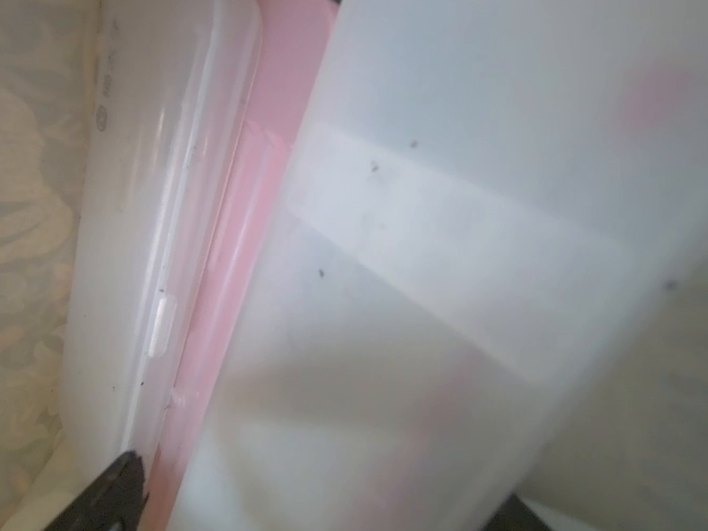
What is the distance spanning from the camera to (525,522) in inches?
2.97

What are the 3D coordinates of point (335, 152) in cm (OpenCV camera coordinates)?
(-0.5, -2.2, 7.5)

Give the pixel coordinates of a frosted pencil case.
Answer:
[428,282]

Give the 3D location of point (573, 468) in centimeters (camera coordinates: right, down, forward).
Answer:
(4.6, 4.0, 8.5)

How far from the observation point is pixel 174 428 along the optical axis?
13.8cm

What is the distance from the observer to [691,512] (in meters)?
0.073

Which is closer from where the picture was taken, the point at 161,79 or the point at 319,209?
the point at 319,209

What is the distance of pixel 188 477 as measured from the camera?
10.8 centimetres

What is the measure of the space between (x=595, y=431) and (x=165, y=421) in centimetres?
14.5

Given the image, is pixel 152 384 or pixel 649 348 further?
pixel 152 384

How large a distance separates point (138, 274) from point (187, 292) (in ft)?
0.061

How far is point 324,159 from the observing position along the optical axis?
0.076m

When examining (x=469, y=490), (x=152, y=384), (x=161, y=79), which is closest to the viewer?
(x=469, y=490)

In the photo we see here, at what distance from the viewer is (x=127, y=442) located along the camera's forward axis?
13.5 centimetres

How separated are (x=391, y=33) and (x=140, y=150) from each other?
0.294 feet

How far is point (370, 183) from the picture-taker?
2.77 inches

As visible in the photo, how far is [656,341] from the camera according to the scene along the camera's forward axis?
0.258 feet

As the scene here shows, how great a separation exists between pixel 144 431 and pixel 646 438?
158mm
